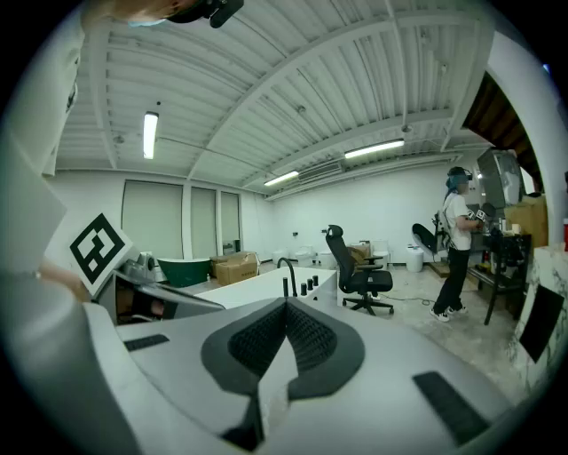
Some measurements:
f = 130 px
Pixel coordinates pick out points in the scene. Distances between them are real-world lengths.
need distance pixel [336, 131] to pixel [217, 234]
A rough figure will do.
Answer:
The distance is about 4.0 m.
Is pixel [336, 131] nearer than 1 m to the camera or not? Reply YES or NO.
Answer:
NO
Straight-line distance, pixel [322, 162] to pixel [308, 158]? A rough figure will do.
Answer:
0.4 m
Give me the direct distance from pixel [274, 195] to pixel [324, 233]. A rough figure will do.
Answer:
They're about 2.3 m apart.
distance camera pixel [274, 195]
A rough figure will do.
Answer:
Roughly 4.8 m from the viewpoint.
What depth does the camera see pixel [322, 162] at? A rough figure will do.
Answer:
It's 3.1 m away.
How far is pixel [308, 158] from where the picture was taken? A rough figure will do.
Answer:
Looks like 3.1 m.
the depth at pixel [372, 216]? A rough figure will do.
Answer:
Its depth is about 3.2 m.
